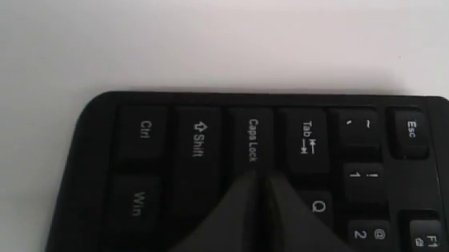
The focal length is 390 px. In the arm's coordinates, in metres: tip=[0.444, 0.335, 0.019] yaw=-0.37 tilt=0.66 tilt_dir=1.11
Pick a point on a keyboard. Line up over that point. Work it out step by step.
Keyboard: at (372, 163)
Spot straight below the gripper: (251, 220)
Gap right in the picture: about 0.040 m
Gap up in the picture: about 0.020 m
Picture right, in the arm's axes = (cos(yaw), sin(yaw)) = (cos(-0.37), sin(-0.37)) = (0.932, -0.362)
Picture up, in the arm's axes = (-sin(yaw), cos(yaw)) = (0.362, 0.932)
Move = gap right * picture right + gap up * picture up = 0.040 * (0.932, -0.362) + 0.020 * (0.362, 0.932) = (0.045, 0.004) m
Goal = tip + move = (0.444, 0.335) + (0.045, 0.004) = (0.489, 0.339) m
Distance to move = sqrt(0.045^2 + 0.004^2) = 0.045 m
Lined up before moving (within 0.02 m)? 0.045 >= 0.02, so no
